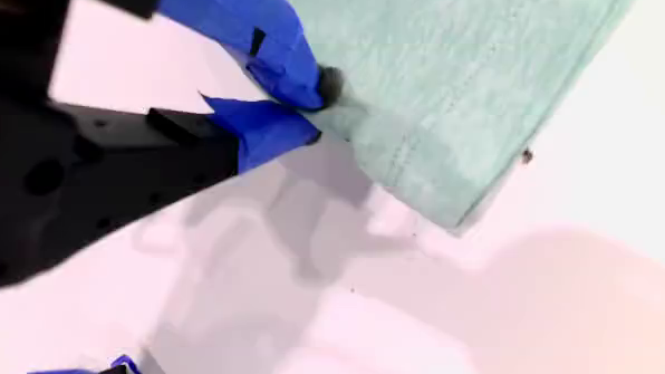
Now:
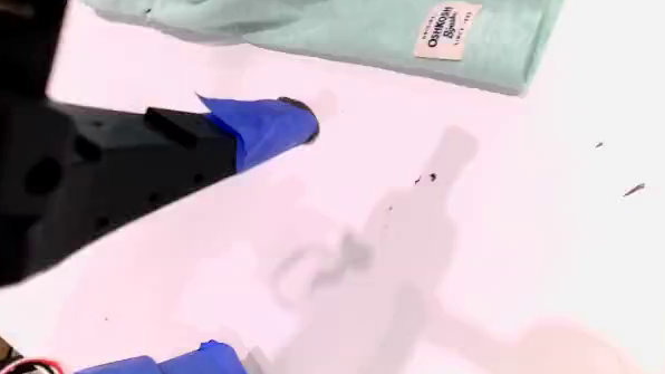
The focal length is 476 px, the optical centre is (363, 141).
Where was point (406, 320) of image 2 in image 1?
out of view
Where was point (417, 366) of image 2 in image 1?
out of view
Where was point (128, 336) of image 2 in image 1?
out of view
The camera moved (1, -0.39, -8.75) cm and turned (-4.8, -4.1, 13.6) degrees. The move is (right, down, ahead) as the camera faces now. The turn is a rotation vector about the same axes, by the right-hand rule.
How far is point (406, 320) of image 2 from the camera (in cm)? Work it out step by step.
Same point in image 1: out of view, so can't triangulate
Estimated depth ≈ 20.2 cm
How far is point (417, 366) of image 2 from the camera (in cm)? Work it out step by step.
Same point in image 1: out of view, so can't triangulate
Estimated depth ≈ 19.9 cm
